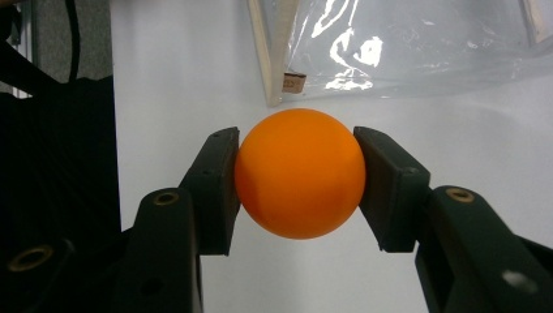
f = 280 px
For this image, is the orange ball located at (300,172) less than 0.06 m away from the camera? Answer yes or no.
no

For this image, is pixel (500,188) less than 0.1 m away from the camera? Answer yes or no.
no

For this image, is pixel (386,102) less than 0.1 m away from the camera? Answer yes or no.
no

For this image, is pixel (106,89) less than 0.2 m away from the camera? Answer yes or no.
no

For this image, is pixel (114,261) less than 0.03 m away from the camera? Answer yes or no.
no

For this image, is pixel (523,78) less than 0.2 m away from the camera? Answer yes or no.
no

